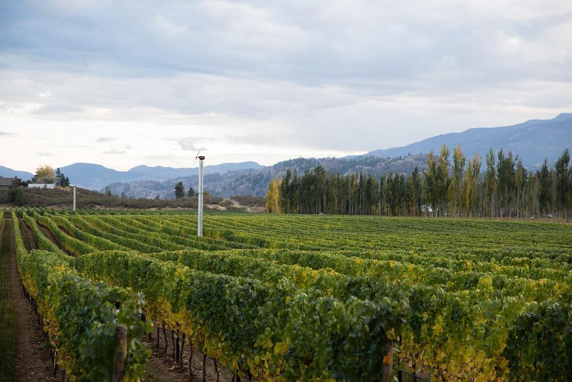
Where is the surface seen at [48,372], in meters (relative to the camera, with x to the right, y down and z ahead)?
(-6.40, 4.87, 12.56)

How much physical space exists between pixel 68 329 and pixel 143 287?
6.63 m

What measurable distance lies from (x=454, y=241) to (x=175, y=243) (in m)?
20.5

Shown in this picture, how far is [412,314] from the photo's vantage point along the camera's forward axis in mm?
9844

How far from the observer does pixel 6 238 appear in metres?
47.3

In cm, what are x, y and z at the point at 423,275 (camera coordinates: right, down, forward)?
(450, 276, 1527)

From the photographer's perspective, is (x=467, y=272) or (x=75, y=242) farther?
(x=75, y=242)

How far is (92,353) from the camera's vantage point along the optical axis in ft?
22.8

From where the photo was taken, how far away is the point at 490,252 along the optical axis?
2369 centimetres

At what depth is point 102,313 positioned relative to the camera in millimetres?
7340

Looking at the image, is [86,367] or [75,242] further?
[75,242]

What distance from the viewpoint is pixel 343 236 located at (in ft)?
124

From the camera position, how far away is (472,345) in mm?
8992

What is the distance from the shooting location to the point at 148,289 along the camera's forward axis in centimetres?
1548

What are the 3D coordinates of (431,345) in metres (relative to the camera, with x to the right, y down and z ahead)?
(3.04, 3.22, 9.72)

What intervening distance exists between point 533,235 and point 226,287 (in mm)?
40689

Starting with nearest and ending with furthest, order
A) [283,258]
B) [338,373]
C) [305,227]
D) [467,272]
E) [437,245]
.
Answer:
[338,373]
[467,272]
[283,258]
[437,245]
[305,227]

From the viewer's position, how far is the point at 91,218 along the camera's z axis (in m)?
63.4

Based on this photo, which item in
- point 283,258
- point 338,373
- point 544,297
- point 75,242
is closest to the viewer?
point 338,373

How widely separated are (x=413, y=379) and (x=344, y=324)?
215 inches

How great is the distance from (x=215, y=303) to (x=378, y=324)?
535 centimetres

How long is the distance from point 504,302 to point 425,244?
71.6 ft
